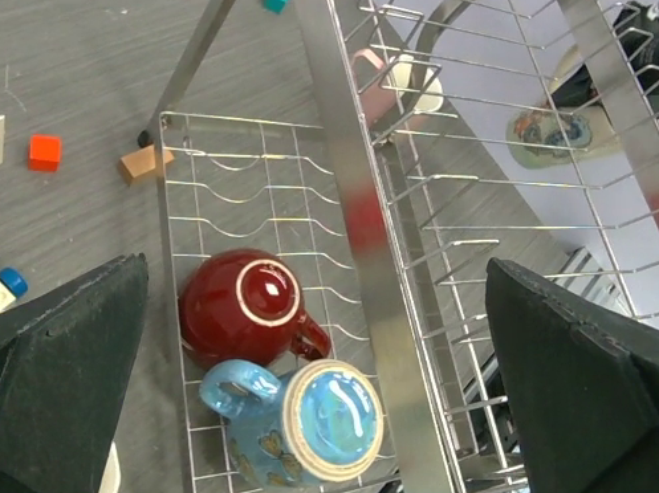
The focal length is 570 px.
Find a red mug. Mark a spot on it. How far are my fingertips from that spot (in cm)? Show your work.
Where the fingertips would meet: pixel (315, 267), depth ≈ 14.9 cm
Red mug: pixel (240, 304), depth ≈ 44.9 cm
Ahead = object depth - fingertip depth = 44.9 - 14.9 = 30.0 cm
Right of the fingertips ≈ -6.3 cm
Down from the fingertips ≈ 6.5 cm
Straight-line distance = √(ahead² + right² + down²) = √(30.0² + (-6.3)² + 6.5²) = 31.3 cm
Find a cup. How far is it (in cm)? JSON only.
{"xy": [302, 416], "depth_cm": 39.8}
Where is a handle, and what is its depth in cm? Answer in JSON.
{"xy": [236, 374], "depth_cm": 42.1}
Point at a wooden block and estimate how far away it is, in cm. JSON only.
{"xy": [139, 162], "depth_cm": 57.9}
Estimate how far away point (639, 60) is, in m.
0.505
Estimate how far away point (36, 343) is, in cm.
9.2
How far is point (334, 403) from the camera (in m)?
0.414
